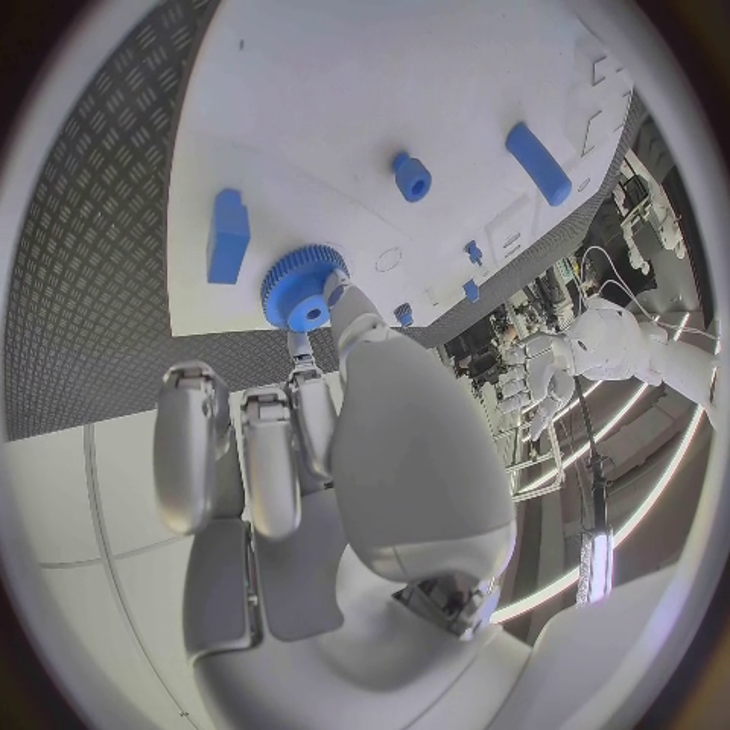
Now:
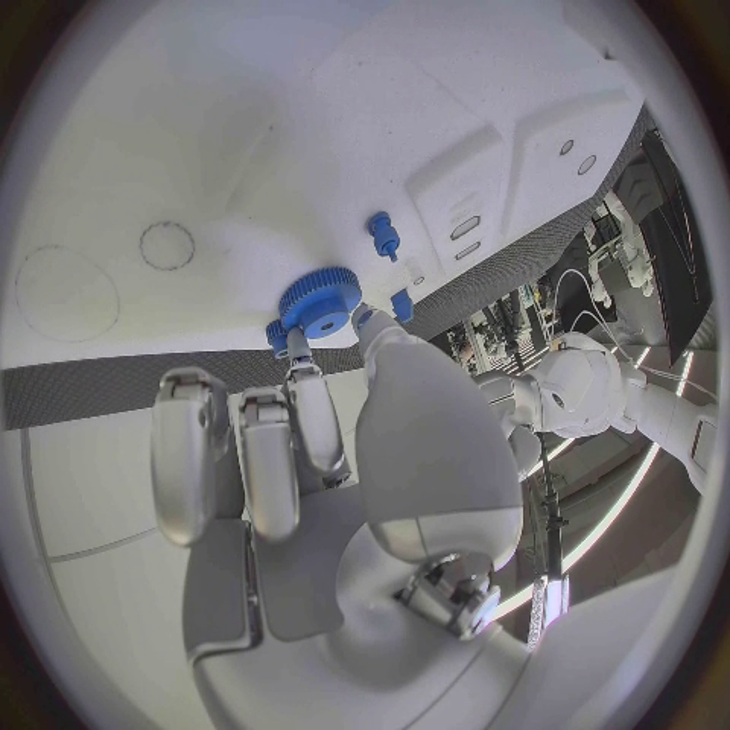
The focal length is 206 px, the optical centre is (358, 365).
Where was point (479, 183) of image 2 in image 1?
[519, 219]
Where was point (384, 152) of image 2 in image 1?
[479, 217]
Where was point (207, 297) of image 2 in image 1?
[382, 287]
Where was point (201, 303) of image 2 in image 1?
[377, 291]
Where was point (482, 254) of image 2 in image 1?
[521, 250]
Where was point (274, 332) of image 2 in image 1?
[402, 311]
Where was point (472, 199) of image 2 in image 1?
[515, 227]
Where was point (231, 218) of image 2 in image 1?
[418, 247]
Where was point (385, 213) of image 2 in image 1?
[474, 241]
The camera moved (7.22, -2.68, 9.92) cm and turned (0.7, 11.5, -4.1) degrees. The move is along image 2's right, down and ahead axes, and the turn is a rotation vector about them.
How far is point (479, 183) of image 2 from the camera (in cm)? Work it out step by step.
In image 1: (519, 219)
Lens distortion: too large to triangulate
Estimated depth ≈ 8.4 cm
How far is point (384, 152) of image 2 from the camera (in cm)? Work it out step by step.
In image 1: (479, 217)
Lens distortion: too large to triangulate
Estimated depth ≈ 6.5 cm
